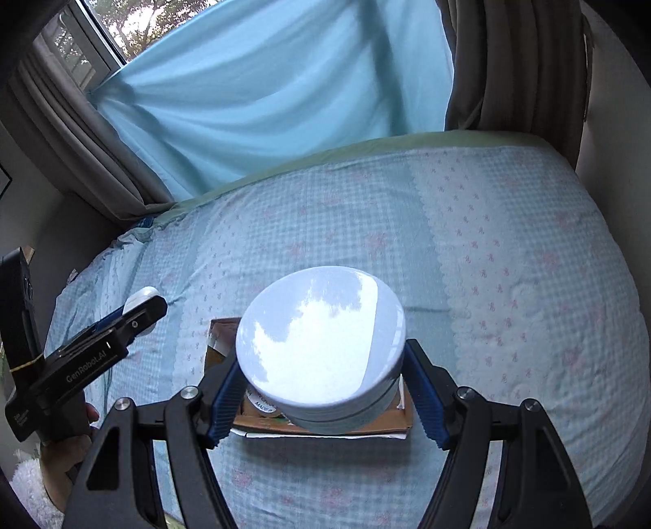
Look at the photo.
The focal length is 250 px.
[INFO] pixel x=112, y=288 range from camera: 66.9 centimeters
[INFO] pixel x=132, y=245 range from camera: 77.2 centimeters
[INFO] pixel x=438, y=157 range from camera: 51.8 centimeters
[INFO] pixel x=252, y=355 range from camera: 8.6 centimeters
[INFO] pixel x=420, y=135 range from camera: 58.4 centimeters
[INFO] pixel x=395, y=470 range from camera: 28.8 centimeters
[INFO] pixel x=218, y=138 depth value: 82.9 centimeters
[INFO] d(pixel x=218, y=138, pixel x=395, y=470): 115.0 centimeters
